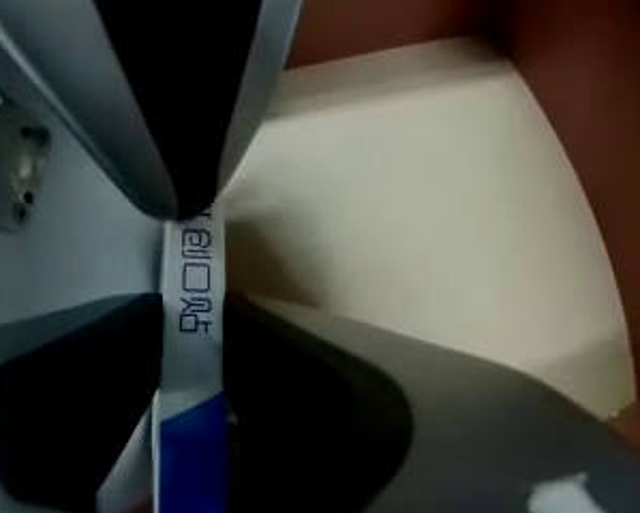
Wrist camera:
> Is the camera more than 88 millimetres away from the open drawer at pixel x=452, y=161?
Yes
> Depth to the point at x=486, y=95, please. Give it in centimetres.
Roughly 22.7 centimetres
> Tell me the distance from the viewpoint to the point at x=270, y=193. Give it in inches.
Roughly 8.7 inches
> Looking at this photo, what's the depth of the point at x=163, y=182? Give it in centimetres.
Roughly 9.7 centimetres
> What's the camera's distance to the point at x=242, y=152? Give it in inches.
Roughly 4.6 inches
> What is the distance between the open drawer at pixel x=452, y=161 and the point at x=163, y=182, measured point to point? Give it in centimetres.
Roughly 18.9 centimetres
